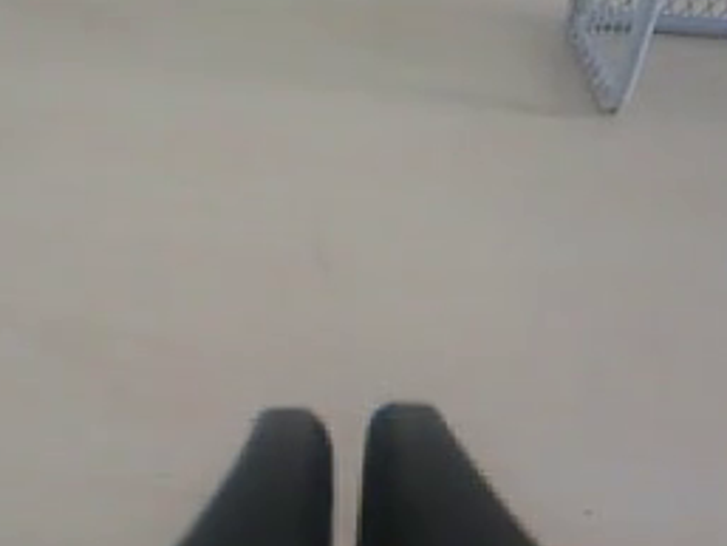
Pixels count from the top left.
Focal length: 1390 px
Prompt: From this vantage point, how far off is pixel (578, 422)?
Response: 42.0 cm

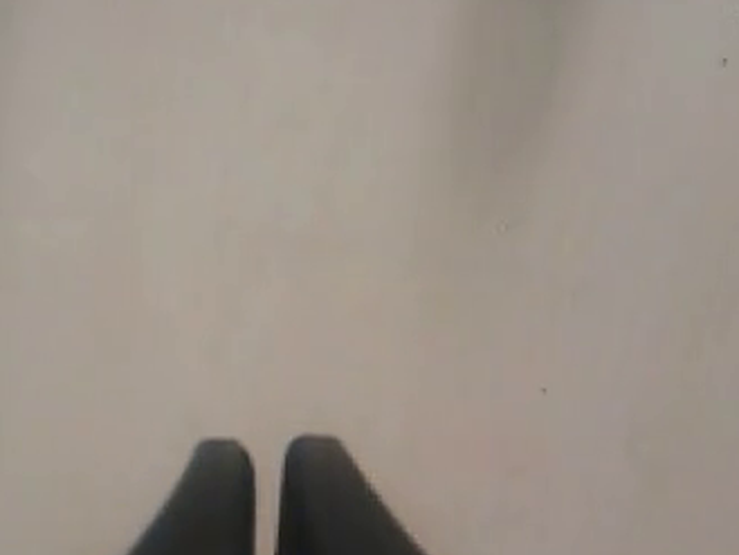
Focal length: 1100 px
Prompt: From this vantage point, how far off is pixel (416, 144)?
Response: 31.6 cm

